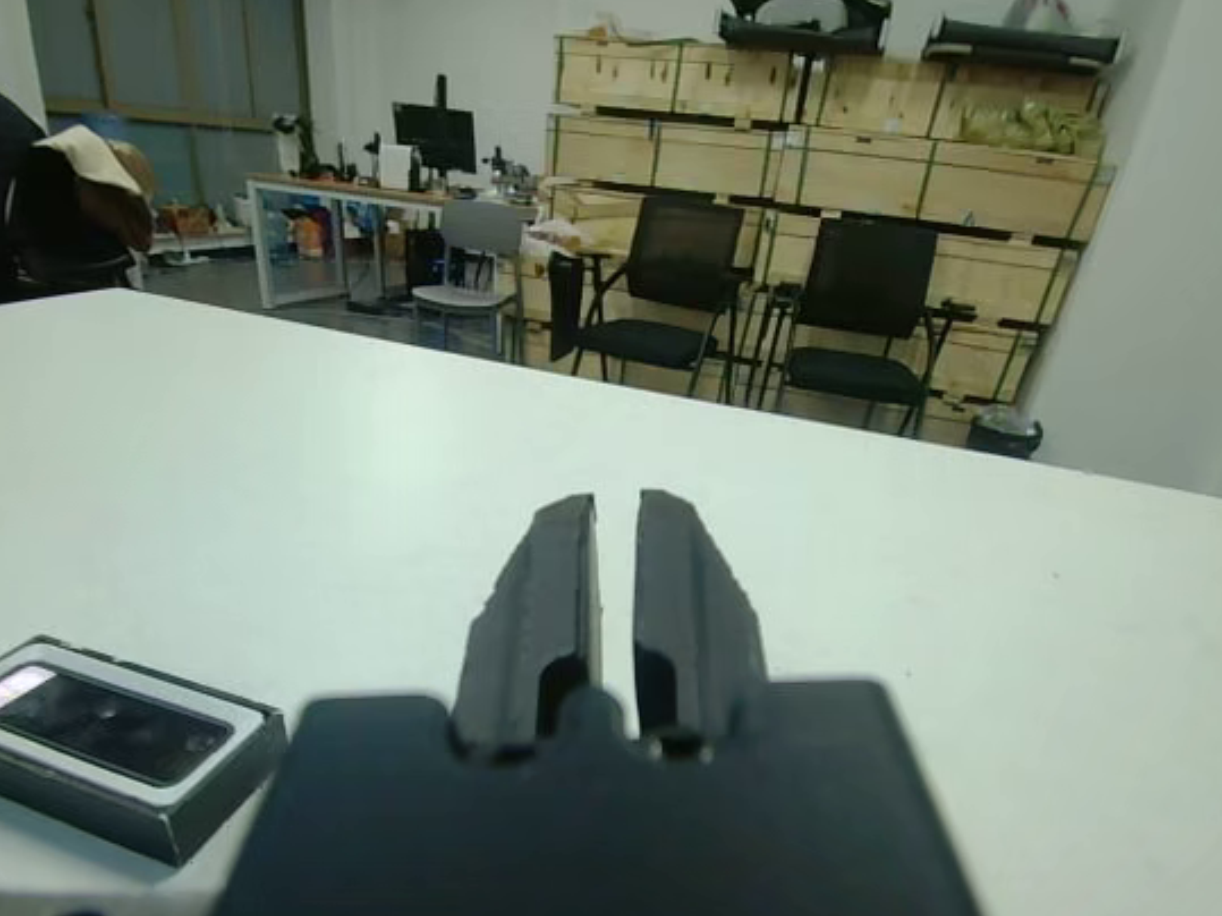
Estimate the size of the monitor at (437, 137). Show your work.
Physical size ≈ 45.3 cm
Edges: (395, 133), (473, 142)
Size in pixels = √((473 − 395)² + (142 − 133)²) = 79 px
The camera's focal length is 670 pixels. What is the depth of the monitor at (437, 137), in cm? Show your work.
Distance = focal length × physical size / size in pixels = 670 × 45.3 / 79 = 384.2 cm
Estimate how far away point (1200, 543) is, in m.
0.483
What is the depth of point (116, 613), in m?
0.303
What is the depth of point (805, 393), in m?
2.554
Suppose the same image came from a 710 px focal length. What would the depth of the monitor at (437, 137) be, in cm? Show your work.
Distance = focal length × physical size / size in pixels = 710 × 45.3 / 79 = 407.1 cm
